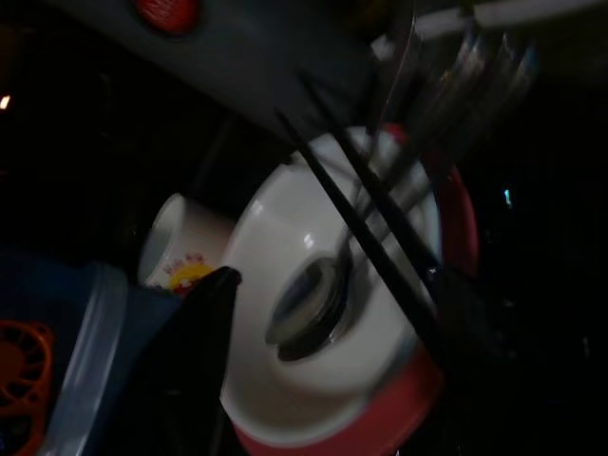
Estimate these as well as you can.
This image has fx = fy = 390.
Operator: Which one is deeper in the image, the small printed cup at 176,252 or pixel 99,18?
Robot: The small printed cup at 176,252 is the farther one.
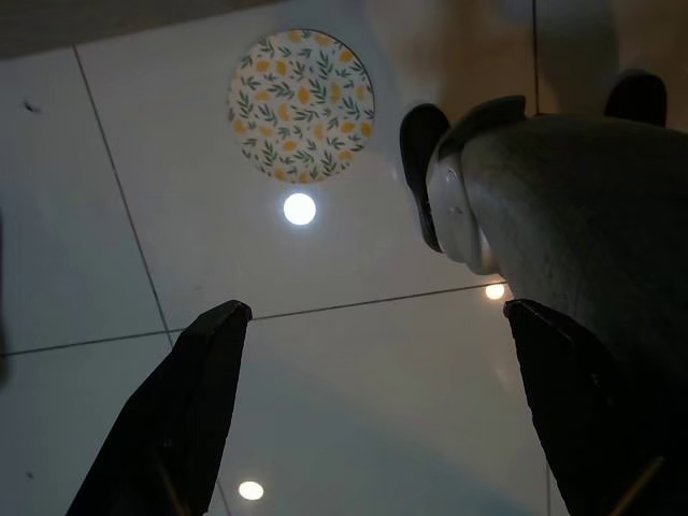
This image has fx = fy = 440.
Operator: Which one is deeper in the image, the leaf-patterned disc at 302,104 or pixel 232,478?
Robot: Pixel 232,478 is the farther one.
